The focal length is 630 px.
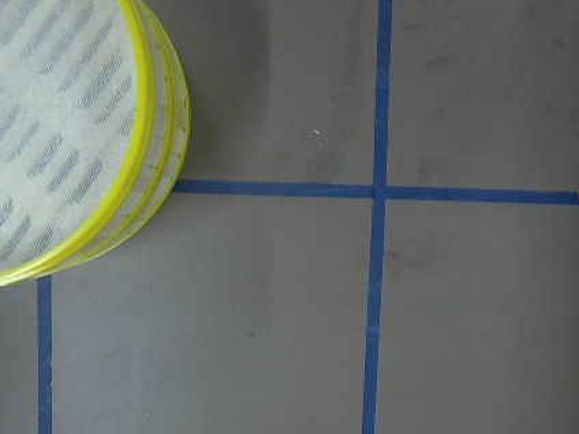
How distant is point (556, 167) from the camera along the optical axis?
46.2cm

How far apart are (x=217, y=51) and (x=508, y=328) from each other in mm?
299

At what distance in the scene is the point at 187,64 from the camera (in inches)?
18.16

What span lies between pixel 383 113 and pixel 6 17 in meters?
0.247

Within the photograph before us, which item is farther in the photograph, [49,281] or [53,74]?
[49,281]

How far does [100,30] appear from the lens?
0.373 meters

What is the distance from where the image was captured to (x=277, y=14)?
1.503 feet

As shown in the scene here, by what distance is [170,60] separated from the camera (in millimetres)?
412

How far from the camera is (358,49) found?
459 mm

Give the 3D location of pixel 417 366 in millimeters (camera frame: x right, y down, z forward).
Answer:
(98, 115, 473)

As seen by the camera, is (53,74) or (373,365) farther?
(373,365)

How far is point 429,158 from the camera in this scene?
46.3 cm

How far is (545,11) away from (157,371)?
39.1 centimetres

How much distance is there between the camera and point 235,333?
0.474m

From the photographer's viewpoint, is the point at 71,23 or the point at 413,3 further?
the point at 413,3

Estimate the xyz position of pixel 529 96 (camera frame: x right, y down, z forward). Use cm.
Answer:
(17.7, -9.0, 45.9)

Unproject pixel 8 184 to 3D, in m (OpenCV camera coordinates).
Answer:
(-0.163, -0.018, 0.380)

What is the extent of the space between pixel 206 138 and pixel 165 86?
0.086 metres

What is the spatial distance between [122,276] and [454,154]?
26.1 centimetres

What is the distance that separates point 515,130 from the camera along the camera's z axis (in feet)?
1.512

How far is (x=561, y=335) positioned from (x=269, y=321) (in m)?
0.225
